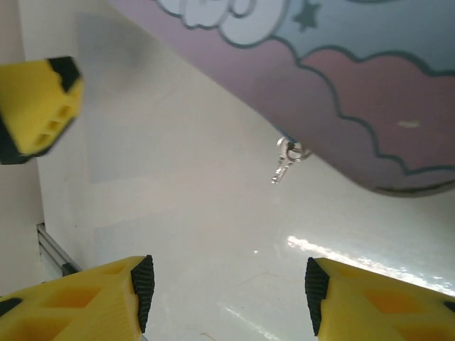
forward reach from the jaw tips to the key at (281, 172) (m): 0.065
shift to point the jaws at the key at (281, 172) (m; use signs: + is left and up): [-0.028, +0.003]
